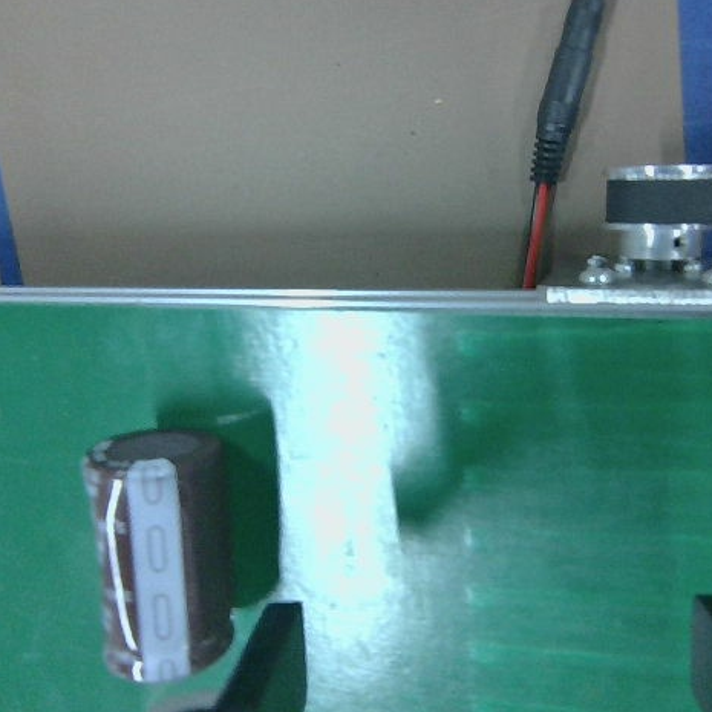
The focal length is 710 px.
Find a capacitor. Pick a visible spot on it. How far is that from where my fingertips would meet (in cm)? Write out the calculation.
Where the fingertips would meet: pixel (495, 619), depth: about 16.0 cm
Capacitor: pixel (156, 487), depth: about 15.6 cm
Ahead = object depth - fingertip depth = 15.6 - 16.0 = -0.4 cm
Right of the fingertips: about -7.5 cm
Down from the fingertips: about -3.0 cm
Distance = sqrt(ahead^2 + right^2 + down^2) = sqrt((-0.4)^2 + (-7.5)^2 + (-3.0)^2) = 8.1 cm
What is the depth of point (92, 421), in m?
0.183
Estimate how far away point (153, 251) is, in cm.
24.4
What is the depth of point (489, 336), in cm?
15.0
